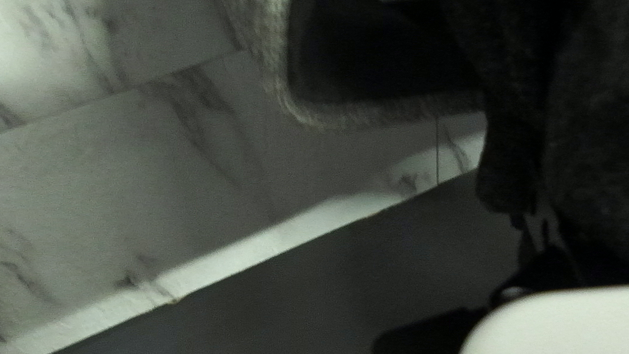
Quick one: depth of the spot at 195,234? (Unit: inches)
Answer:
14.0 inches
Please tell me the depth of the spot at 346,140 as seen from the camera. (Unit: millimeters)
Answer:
353 millimeters
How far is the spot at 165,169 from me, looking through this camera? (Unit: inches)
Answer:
12.5 inches
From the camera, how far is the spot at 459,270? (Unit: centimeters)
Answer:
39.9 centimeters
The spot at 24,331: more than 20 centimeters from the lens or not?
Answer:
yes
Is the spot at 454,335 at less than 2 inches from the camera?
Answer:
no
